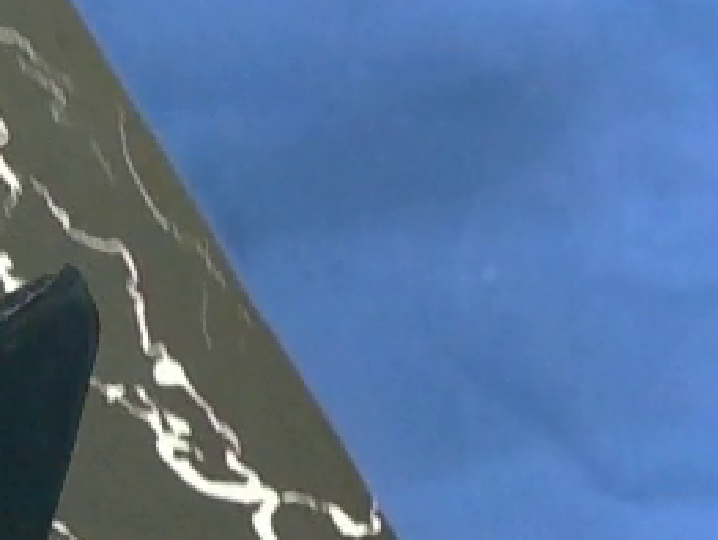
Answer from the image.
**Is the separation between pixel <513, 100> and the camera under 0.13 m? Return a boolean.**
False

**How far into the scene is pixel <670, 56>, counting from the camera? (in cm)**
17.6 cm

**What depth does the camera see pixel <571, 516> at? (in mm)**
242 mm

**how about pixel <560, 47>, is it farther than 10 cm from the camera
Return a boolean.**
True

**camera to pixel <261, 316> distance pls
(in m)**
0.231 m

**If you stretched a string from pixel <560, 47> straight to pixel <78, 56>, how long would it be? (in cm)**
8.9 cm

